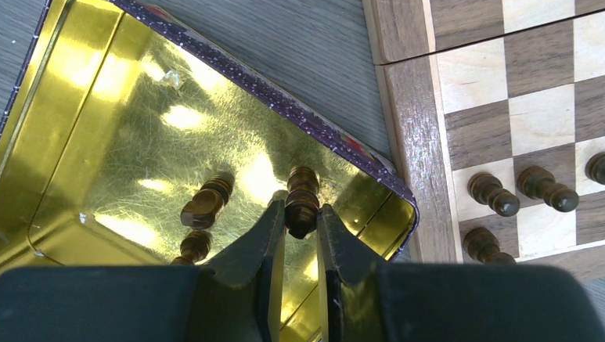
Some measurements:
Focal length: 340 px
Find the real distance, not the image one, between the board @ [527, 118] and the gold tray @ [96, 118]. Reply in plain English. About 8.8 in, straight-line.
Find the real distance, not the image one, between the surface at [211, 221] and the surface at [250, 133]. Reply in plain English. About 2.1 in, straight-line.
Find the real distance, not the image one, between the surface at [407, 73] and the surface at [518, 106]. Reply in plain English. About 2.2 in, straight-line.
